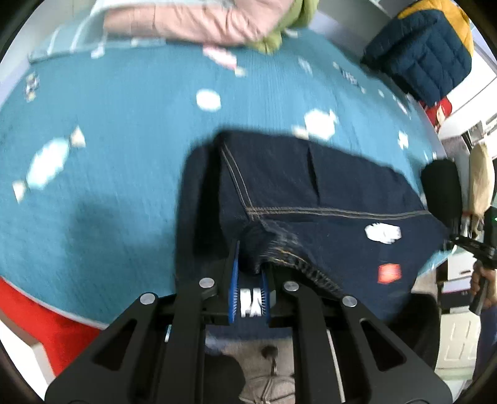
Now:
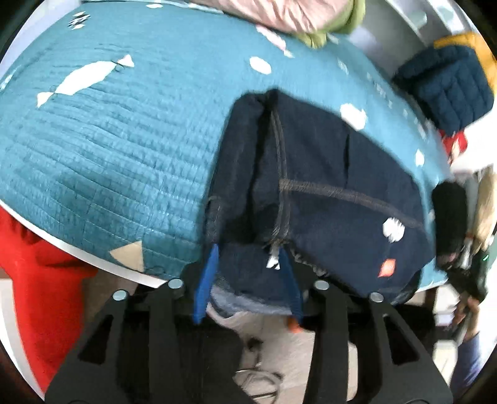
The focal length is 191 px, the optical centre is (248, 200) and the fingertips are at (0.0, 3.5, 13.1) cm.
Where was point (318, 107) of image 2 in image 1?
[272, 135]
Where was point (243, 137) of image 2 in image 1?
[198, 193]
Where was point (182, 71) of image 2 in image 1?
[129, 138]
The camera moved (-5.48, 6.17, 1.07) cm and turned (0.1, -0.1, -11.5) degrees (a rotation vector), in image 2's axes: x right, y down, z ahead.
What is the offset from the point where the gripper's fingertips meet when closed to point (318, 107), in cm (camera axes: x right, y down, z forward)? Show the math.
Same point in image 1: (272, 135)
Lens distortion: too large to triangulate
Depth ≈ 22.9 cm
Right of the camera ≈ 9.7 cm
Down from the camera ≈ -12.8 cm
Offset = (right, down, depth) − fingertips = (9.7, -12.8, 22.9) − (0.0, 3.5, 13.1) = (9.7, -16.3, 9.8) cm
Between the fingers? no
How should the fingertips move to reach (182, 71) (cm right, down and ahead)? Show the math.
Same point in image 1: (129, 138)
Lens distortion: too large to triangulate
Depth ≈ 21.5 cm
Right of the camera ≈ -9.3 cm
Down from the camera ≈ -18.4 cm
Offset = (right, down, depth) − fingertips = (-9.3, -18.4, 21.5) − (0.0, 3.5, 13.1) = (-9.3, -21.9, 8.4) cm
Between the fingers? no
